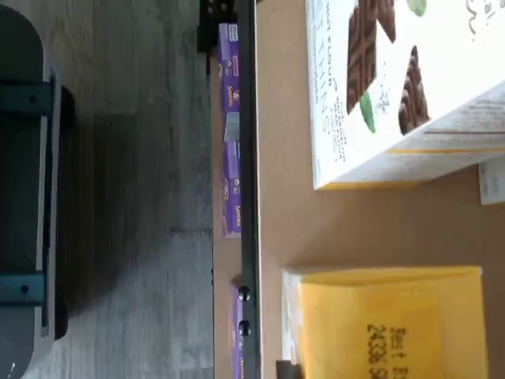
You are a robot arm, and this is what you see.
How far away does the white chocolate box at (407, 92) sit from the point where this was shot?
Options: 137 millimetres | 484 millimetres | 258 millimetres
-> 137 millimetres
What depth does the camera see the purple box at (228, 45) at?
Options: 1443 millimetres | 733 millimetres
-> 733 millimetres
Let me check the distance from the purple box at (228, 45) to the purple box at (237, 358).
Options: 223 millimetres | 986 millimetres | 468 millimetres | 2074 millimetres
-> 468 millimetres
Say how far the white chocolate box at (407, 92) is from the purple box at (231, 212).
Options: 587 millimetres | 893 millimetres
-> 587 millimetres
